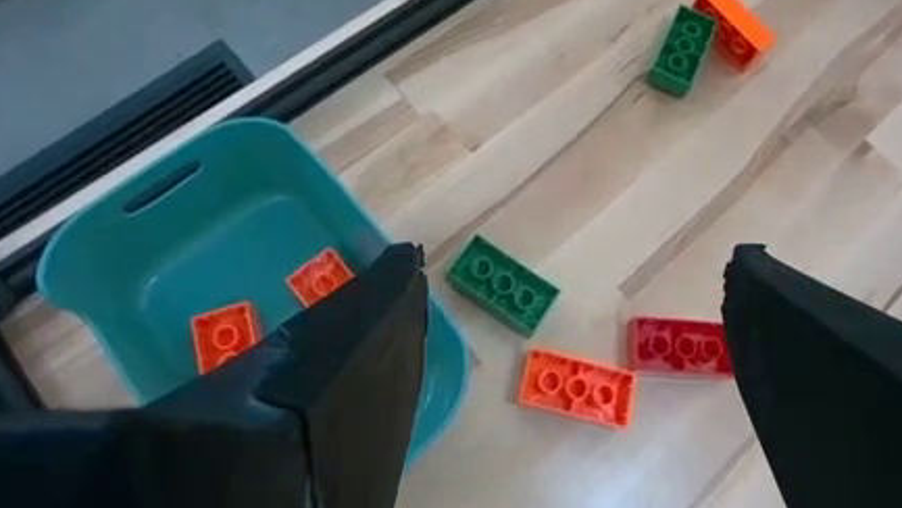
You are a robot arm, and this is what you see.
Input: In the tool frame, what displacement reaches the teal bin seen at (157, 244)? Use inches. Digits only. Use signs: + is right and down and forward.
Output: [-8.8, 5.1, 10.2]
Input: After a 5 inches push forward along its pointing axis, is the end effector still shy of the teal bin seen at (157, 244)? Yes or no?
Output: yes
